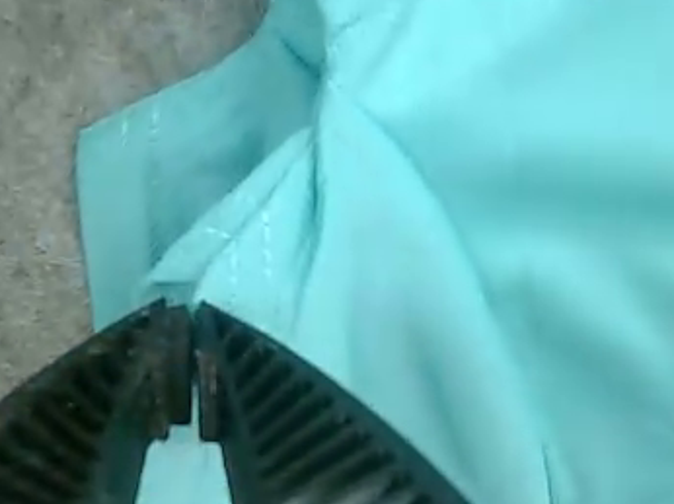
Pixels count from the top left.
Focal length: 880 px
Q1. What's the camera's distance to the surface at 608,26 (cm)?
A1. approx. 17.1 centimetres

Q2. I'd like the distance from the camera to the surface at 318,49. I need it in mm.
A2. approx. 163 millimetres

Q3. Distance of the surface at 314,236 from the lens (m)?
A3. approx. 0.171 metres

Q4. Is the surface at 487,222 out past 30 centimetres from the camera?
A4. nope

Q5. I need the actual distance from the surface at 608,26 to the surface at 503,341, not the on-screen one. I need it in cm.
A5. approx. 6.7 centimetres

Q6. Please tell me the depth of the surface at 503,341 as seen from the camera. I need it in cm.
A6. approx. 19.4 centimetres

